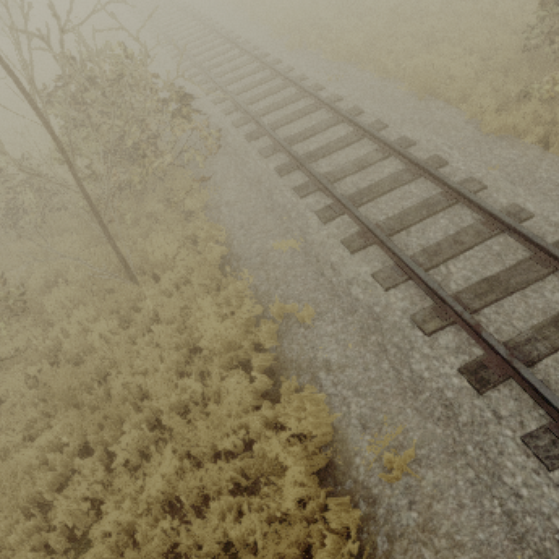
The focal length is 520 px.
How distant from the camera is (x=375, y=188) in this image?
9.24m

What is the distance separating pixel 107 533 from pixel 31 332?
4555 millimetres

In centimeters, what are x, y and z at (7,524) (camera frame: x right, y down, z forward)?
(-361, 324, 683)

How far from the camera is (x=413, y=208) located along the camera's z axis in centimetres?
852

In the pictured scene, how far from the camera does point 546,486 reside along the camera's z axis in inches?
195

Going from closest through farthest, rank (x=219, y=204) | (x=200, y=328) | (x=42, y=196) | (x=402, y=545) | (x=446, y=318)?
(x=402, y=545) → (x=446, y=318) → (x=200, y=328) → (x=219, y=204) → (x=42, y=196)

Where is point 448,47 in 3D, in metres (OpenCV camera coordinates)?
(4.19, -5.77, 12.95)

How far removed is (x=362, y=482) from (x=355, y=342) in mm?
1908

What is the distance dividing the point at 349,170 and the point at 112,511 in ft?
22.8

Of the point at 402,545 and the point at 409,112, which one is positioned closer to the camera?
the point at 402,545

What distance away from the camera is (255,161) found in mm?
11405

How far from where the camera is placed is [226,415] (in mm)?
7124

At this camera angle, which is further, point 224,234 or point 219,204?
point 219,204

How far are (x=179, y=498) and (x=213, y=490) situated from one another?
0.59 meters

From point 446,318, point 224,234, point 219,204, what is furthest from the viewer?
point 219,204

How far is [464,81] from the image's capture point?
11454 mm

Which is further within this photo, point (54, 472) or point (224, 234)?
point (224, 234)

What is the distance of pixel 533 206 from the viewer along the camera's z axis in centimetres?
784

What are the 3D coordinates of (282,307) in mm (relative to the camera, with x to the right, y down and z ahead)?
(47, 415, 7810)

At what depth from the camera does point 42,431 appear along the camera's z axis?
26.9 feet

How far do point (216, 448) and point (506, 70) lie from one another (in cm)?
1065

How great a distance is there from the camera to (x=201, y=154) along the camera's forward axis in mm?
12304

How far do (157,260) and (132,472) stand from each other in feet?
14.7
